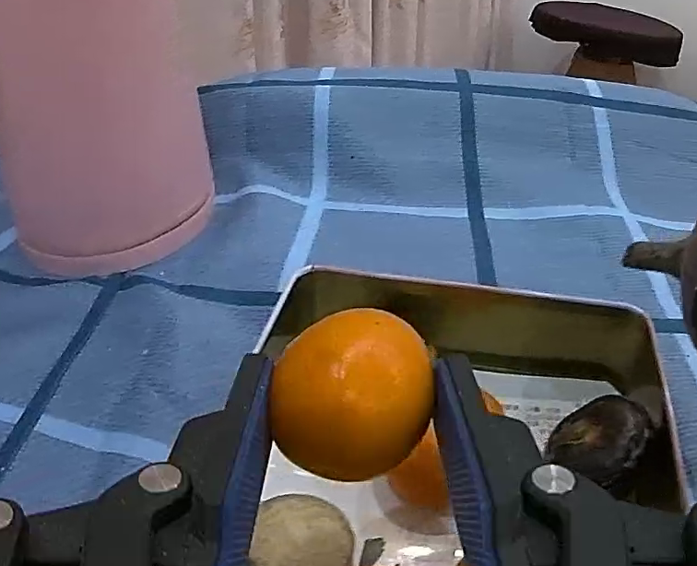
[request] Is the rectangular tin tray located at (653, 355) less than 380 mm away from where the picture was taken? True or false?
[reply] True
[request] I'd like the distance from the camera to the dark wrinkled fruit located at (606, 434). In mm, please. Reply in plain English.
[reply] The dark wrinkled fruit located at (606, 434) sits 183 mm from the camera.
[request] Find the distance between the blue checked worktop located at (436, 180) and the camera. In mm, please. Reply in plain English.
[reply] The camera sees the blue checked worktop located at (436, 180) at a depth of 376 mm.
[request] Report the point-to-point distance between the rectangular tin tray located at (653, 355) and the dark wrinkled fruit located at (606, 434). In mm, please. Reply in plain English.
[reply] The direct distance between the rectangular tin tray located at (653, 355) and the dark wrinkled fruit located at (606, 434) works out to 40 mm.
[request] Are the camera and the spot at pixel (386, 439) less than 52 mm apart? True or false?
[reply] False
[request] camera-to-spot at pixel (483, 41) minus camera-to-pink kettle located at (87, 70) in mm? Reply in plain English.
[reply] Behind the pink kettle located at (87, 70), at a greater camera distance, sits the spot at pixel (483, 41), by 1927 mm.
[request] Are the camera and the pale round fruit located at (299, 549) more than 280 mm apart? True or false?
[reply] False
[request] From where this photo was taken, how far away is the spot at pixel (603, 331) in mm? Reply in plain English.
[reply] The estimated depth of the spot at pixel (603, 331) from the camera is 221 mm.
